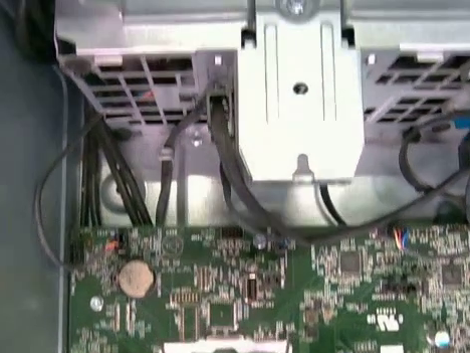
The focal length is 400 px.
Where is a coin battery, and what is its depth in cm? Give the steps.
Pixel: (138, 278)
Edge pixels: (123, 291), (149, 265)
Span in pixels = √((149 - 123)² + (291 - 265)²) = 37 px
Physical span ≈ 2.1 cm
Depth = focal length × physical span / span in pixels = 400 × 2.1 / 37 = 22.7 cm
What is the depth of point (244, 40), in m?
0.161
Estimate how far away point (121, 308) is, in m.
0.231
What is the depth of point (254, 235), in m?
0.231
